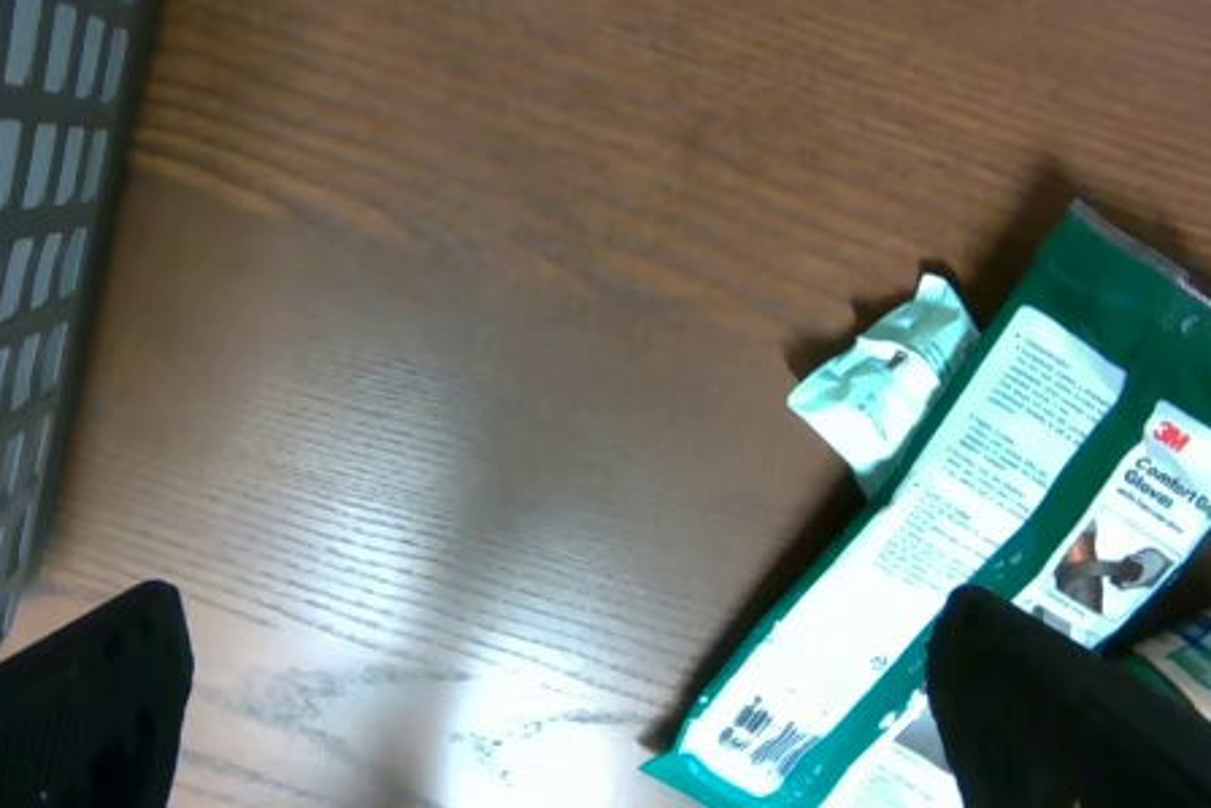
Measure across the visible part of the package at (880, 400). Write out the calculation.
Actual size ~ 7.5 cm
Opposite edges: (831, 443), (972, 321)
Apparent size = sqrt((972 - 831)**2 + (443 - 321)**2) = 186 px
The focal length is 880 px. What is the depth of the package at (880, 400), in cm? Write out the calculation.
Depth = focal length * actual size / apparent size = 880 * 7.5 / 186 = 35.5 cm
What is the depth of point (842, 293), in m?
0.375
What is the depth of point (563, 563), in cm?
39.1
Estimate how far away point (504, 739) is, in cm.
40.3
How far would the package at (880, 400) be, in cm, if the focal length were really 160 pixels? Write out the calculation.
Depth = focal length * actual size / apparent size = 160 * 7.5 / 186 = 6.5 cm
